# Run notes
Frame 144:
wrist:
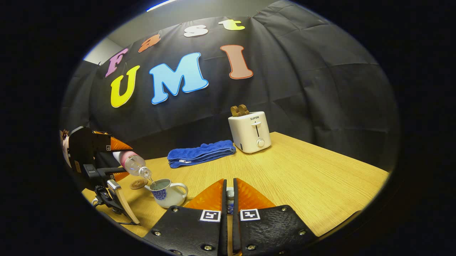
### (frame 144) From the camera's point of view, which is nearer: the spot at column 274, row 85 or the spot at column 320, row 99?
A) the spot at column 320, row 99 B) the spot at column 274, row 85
A)

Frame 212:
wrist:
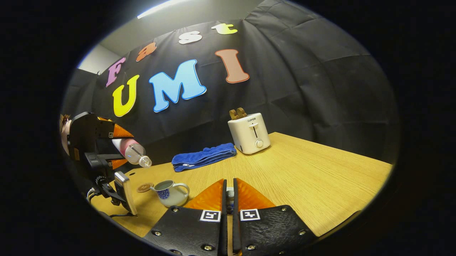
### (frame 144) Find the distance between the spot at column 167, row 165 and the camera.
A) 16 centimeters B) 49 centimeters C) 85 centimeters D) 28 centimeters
B)

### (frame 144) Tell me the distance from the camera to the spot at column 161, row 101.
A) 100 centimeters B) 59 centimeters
B)

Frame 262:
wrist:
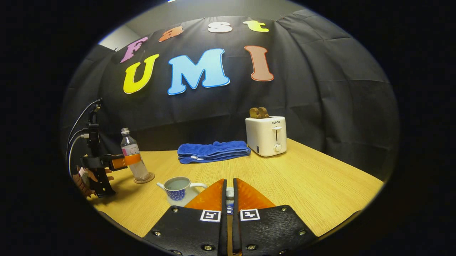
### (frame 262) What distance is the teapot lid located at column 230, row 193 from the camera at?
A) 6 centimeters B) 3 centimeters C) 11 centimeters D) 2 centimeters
C)

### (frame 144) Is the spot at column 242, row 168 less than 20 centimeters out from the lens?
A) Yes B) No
B)

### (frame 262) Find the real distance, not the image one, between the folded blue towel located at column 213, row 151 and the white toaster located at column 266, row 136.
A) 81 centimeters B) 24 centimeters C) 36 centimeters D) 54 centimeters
B)

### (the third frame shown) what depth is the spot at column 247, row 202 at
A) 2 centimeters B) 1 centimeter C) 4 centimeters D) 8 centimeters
D)

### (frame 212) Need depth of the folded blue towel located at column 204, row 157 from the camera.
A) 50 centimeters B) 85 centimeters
A)

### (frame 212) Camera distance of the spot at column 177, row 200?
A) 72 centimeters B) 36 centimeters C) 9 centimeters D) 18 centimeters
D)

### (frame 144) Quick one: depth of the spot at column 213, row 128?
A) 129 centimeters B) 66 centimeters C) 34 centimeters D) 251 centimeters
B)

